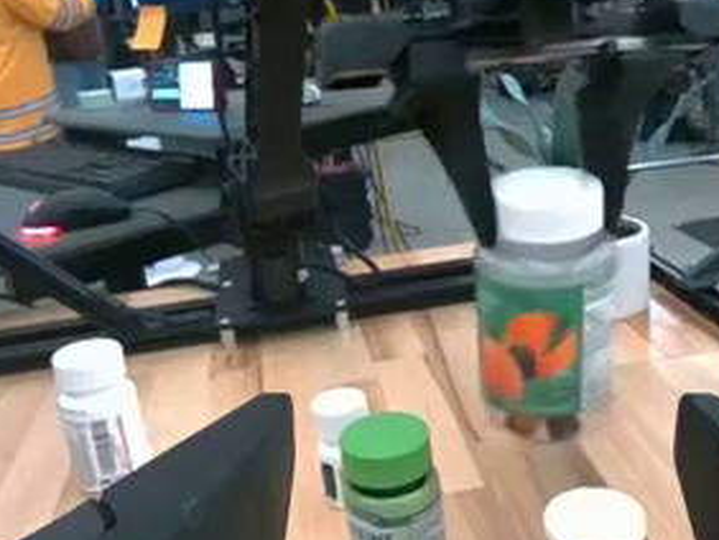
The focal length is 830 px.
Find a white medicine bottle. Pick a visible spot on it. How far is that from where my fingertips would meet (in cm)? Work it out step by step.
Where the fingertips would meet: at (498, 423), depth ≈ 10.9 cm
White medicine bottle: at (98, 401), depth ≈ 52.5 cm
Ahead = object depth - fingertip depth = 52.5 - 10.9 = 41.6 cm
Right of the fingertips ≈ -21.4 cm
Down from the fingertips ≈ 5.7 cm
Total distance = √(ahead² + right² + down²) = √(41.6² + (-21.4)² + 5.7²) = 47.1 cm
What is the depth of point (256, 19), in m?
0.610
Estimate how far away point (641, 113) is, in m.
0.357
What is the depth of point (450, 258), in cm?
90.9
